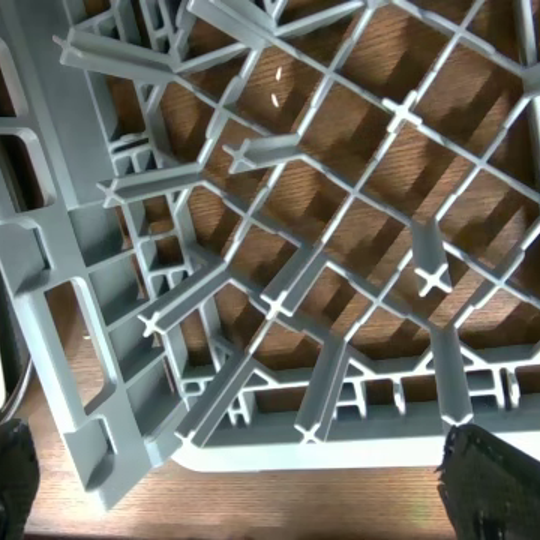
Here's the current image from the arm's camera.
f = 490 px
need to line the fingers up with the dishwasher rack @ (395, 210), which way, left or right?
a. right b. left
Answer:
a
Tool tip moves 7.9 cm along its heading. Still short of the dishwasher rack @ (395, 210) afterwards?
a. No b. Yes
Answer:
b
